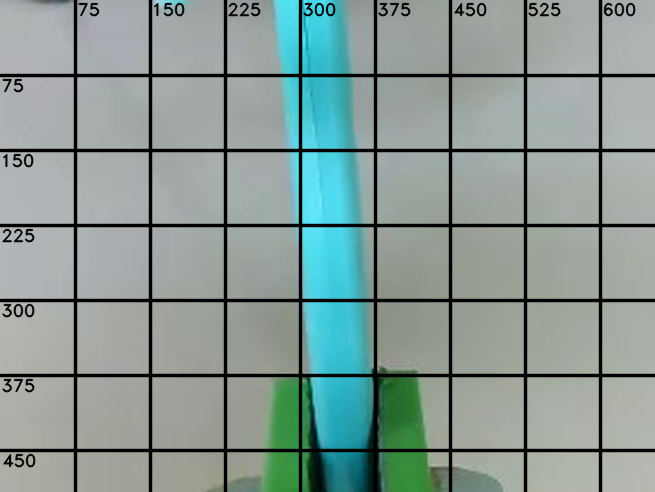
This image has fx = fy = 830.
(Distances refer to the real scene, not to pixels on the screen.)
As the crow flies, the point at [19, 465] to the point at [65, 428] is 35 millimetres.
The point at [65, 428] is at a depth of 370 millimetres.
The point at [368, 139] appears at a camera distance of 334 millimetres.
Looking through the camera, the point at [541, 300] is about 336 millimetres away.
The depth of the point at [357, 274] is 130 millimetres.
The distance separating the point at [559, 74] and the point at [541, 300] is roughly 91 millimetres.
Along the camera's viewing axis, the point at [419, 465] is 120 millimetres out.
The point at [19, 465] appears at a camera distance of 376 millimetres.
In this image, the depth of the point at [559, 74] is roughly 321 millimetres.
